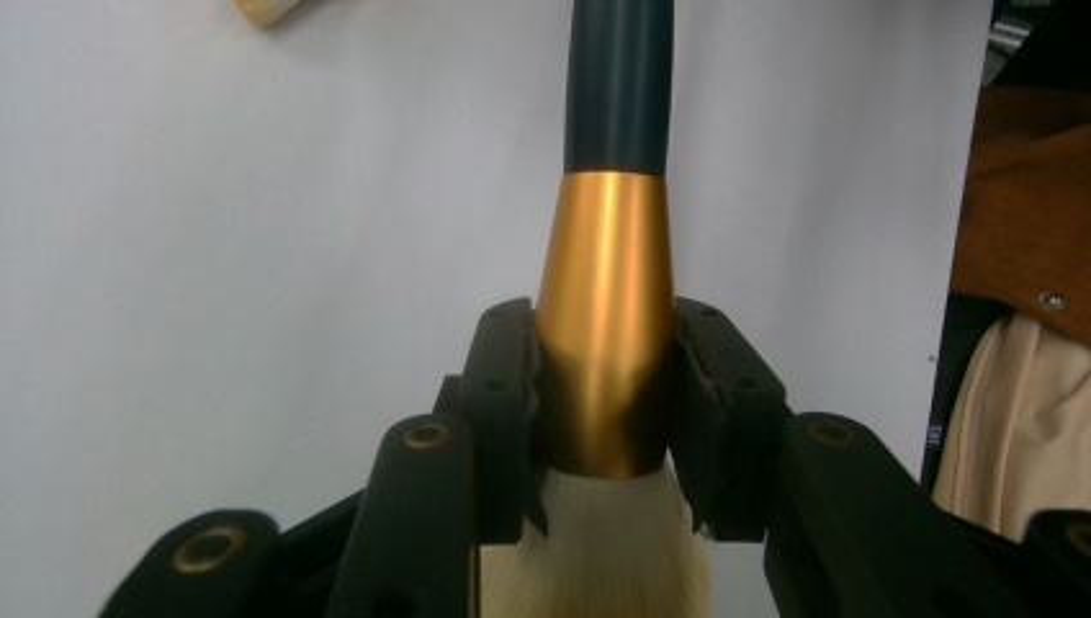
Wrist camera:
> the gold ferrule broader than 30 mm
Write 1 for yes and 0 for no.
0
> Give the true size of the gold ferrule along its longest axis. Reply in plain English.
About 41 mm, I think.
